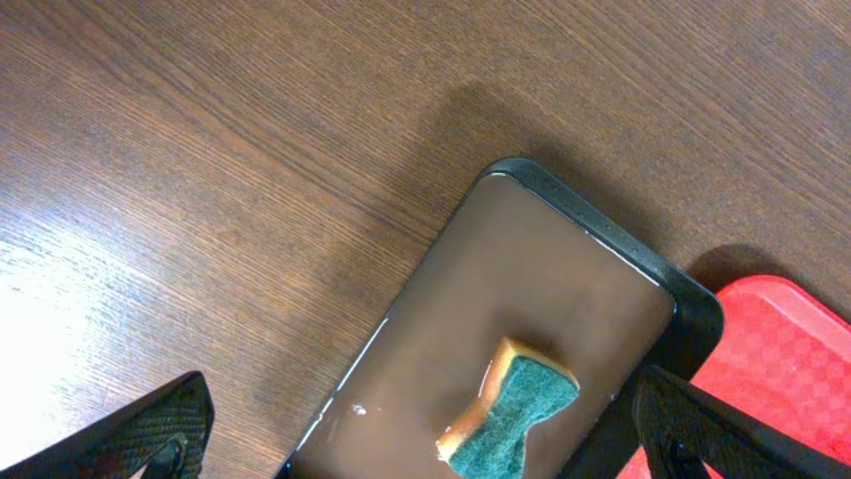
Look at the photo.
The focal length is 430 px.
(1) Lateral shift needed to align the end effector with the sponge at (529, 386)? Use a full sentence.
Solution: To line the gripper up with the sponge at (529, 386), it needs to move 0.067 m right.
(2) After going 0.3 m forward, am I still short of the sponge at (529, 386)? (yes/no)
Solution: No.
